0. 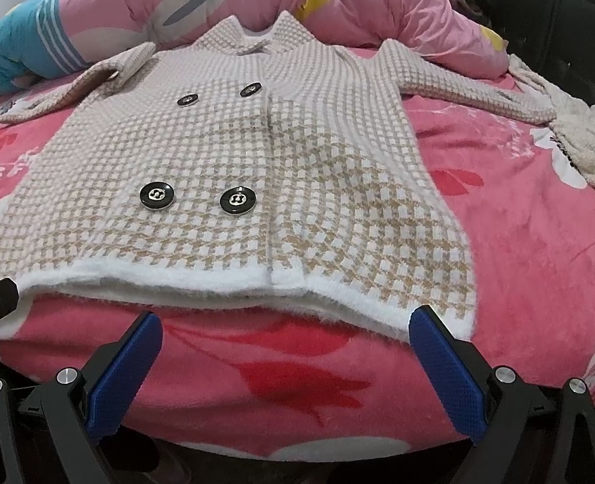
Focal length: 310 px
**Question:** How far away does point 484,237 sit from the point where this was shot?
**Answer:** ~235 mm

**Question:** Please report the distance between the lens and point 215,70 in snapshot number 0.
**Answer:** ~422 mm

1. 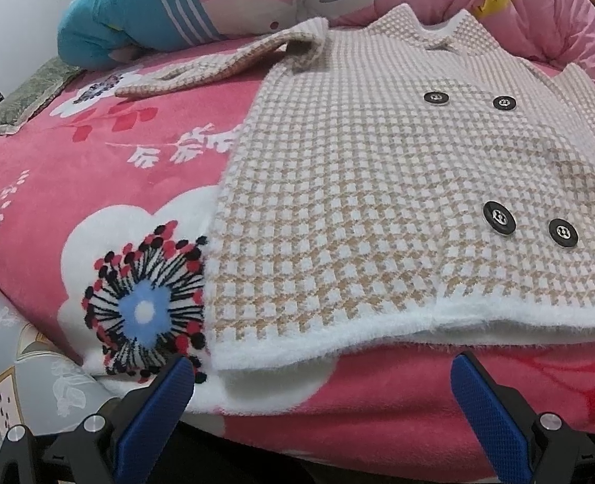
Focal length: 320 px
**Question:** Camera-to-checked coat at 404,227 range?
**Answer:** ~198 mm

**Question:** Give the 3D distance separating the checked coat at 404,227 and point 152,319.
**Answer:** ~176 mm

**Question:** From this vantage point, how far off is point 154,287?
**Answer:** ~203 mm

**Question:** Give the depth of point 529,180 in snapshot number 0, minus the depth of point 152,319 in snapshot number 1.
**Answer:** 105 mm

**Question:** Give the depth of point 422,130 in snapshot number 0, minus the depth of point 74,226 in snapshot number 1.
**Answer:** 75 mm

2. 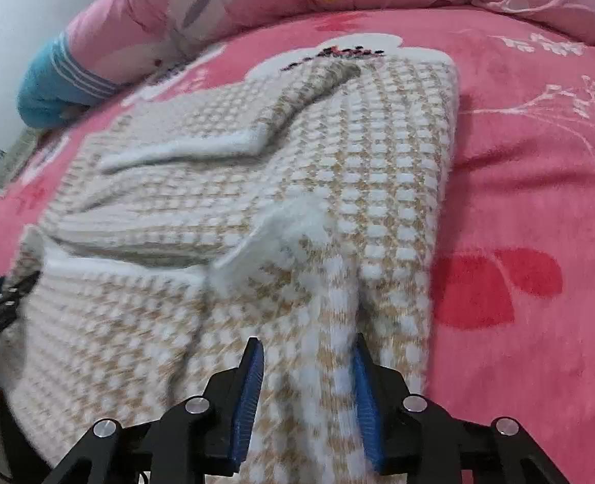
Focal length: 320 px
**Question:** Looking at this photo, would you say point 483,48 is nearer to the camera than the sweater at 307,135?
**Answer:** no

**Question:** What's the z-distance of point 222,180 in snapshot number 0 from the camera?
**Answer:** ~241 mm

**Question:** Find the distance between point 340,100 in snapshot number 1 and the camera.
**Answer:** ~312 mm

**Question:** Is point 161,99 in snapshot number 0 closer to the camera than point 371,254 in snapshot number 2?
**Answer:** no

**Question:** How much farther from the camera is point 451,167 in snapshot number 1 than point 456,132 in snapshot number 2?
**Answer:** 44 mm

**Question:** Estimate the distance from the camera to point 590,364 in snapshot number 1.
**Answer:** ~137 mm

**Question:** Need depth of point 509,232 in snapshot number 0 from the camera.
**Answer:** ~239 mm

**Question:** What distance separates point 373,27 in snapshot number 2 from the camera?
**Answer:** ~367 mm

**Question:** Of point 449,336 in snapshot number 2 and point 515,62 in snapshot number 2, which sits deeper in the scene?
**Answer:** point 515,62 in snapshot number 2

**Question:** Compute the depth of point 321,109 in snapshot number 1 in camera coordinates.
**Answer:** ~304 mm

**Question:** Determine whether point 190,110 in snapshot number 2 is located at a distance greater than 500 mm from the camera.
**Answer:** no

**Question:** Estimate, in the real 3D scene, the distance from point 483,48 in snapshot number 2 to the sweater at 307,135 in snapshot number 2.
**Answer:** ~264 mm

